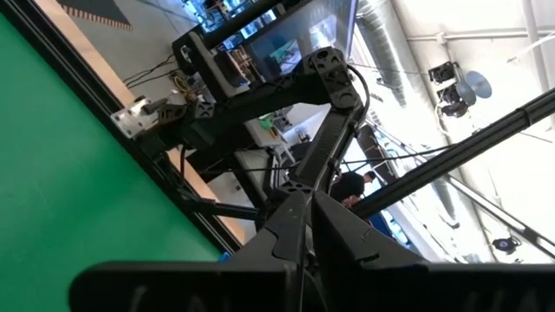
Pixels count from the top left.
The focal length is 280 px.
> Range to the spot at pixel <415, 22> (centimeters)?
Approx. 378.6 cm
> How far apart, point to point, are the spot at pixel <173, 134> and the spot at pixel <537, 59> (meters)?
Approx. 3.184 m
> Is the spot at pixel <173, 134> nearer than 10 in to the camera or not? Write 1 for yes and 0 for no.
0
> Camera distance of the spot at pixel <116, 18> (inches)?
Approx. 115.8 in
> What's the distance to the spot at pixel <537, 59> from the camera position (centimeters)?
Approx. 241.4 cm
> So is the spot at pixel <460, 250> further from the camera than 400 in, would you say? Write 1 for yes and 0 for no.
0
